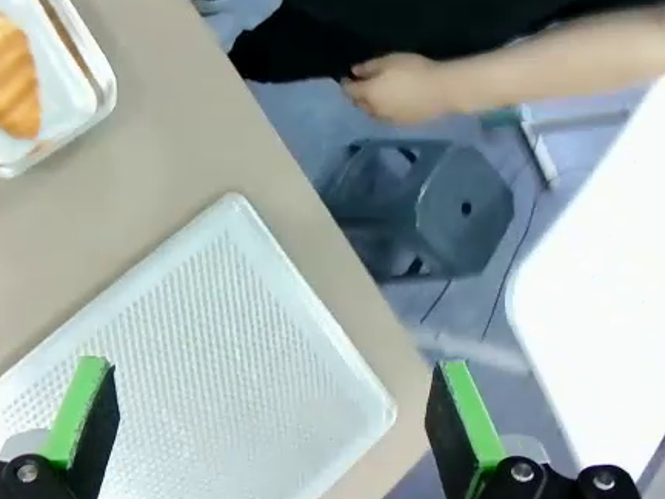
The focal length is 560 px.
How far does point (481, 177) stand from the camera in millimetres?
1282

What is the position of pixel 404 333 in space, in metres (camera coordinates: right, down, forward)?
(0.079, 0.092, 0.607)

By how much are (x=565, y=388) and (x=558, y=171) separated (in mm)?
1470

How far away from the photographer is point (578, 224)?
2.483ft

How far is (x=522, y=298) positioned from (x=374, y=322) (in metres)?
0.24

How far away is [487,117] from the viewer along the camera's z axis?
1822mm

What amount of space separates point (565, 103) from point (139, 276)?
2.05 m

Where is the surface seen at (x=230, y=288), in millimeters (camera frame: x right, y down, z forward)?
(-94, 37, 506)

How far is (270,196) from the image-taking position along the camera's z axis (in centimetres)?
52.2

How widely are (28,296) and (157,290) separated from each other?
0.11 meters

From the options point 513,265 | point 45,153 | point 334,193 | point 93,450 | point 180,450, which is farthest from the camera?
point 513,265

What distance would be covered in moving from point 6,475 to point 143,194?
403 millimetres

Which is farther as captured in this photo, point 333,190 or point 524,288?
point 333,190

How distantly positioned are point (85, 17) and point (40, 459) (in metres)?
0.44

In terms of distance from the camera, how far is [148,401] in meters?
0.47

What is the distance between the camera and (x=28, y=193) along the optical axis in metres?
0.41

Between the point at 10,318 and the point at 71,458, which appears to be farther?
the point at 10,318

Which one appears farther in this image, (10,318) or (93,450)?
(10,318)

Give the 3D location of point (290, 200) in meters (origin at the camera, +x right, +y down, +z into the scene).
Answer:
(-0.040, -0.046, 0.532)

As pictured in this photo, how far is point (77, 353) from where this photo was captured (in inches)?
17.28

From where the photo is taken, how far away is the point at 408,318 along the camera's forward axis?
1.72 meters

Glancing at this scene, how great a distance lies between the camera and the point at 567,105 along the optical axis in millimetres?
2054

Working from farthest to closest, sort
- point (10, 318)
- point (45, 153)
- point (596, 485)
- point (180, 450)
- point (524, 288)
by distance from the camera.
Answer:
point (524, 288)
point (180, 450)
point (10, 318)
point (45, 153)
point (596, 485)
